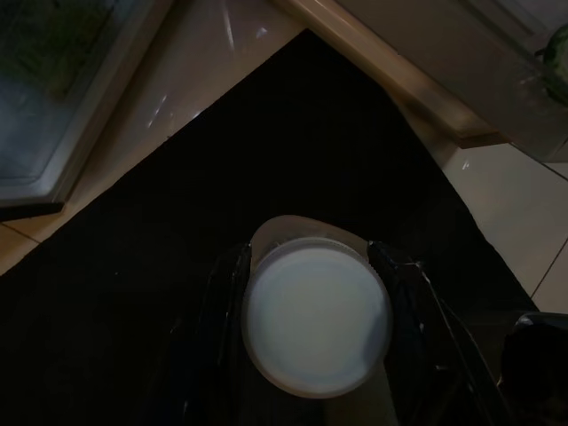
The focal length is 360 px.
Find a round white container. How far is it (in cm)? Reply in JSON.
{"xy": [316, 320], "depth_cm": 8.3}
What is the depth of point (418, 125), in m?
0.601
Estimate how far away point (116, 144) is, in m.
0.546
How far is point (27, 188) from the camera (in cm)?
48.4
